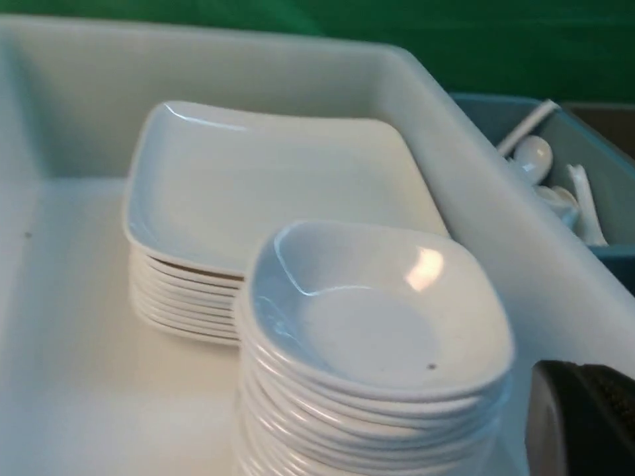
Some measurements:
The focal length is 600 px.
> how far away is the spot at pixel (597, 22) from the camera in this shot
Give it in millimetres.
About 674 millimetres.
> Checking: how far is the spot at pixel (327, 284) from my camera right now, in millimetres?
About 316 millimetres.
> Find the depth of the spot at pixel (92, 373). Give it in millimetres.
About 417 millimetres.
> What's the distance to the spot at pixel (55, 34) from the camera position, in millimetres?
About 530 millimetres.
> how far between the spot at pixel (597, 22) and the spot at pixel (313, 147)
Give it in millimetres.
About 384 millimetres.
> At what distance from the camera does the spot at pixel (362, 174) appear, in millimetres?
About 523 millimetres.
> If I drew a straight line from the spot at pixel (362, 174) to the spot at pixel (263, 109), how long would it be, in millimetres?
About 141 millimetres.
